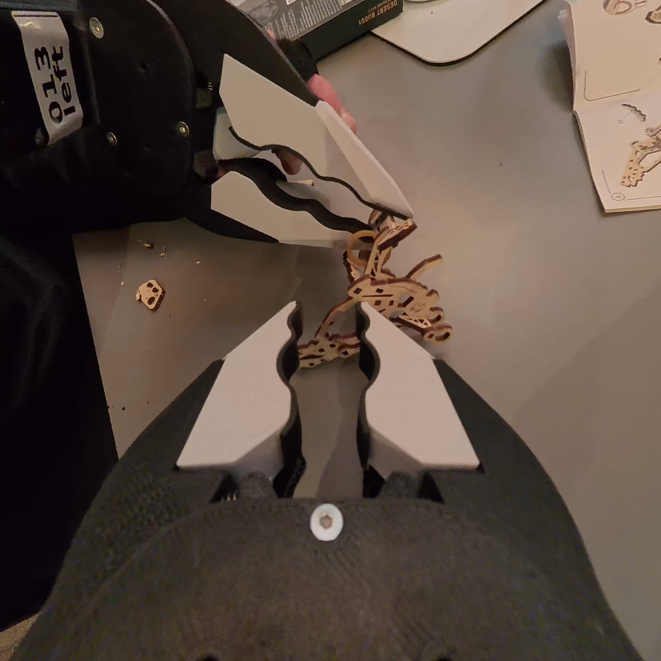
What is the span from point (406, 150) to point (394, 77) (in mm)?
92

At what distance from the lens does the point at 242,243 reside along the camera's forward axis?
24.1 centimetres

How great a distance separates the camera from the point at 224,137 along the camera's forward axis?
0.144m

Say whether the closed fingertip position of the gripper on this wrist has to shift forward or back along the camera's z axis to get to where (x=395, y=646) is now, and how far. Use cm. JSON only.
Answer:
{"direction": "back", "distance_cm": 11.5}

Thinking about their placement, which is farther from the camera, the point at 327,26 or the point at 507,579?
the point at 327,26

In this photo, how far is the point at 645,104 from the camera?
6.93 inches

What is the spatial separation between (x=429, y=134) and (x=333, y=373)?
205 mm

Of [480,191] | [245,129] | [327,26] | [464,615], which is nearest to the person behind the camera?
[464,615]

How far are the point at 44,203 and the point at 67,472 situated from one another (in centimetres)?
25.1

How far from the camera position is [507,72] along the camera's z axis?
219 millimetres

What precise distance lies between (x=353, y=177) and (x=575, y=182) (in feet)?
0.513

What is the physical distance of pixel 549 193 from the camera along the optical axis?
0.588 feet

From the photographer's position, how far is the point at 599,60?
0.606 feet

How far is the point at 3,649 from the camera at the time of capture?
89.3cm

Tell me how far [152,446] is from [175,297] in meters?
0.208

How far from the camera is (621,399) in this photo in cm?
13.7

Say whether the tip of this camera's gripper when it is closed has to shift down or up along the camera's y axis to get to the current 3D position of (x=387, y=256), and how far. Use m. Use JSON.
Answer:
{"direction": "up", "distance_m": 0.021}

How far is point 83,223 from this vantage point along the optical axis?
0.292m

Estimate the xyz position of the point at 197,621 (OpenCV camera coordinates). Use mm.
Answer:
(-19, 41, 39)

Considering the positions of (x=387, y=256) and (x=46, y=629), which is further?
(x=387, y=256)

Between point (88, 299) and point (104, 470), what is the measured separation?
16.6 cm

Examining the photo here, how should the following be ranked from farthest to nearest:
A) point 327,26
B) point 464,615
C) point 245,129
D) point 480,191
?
point 327,26
point 480,191
point 245,129
point 464,615

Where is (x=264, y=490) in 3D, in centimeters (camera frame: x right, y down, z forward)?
(-1.4, 3.3, 5.7)

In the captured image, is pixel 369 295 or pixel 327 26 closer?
pixel 369 295

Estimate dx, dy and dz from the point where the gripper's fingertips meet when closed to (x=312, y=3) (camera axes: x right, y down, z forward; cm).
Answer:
(-1.9, -31.2, 12.6)

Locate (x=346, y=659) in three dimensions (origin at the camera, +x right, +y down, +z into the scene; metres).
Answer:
(0.002, 0.043, 0.036)

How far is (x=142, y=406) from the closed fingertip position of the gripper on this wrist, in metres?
0.176
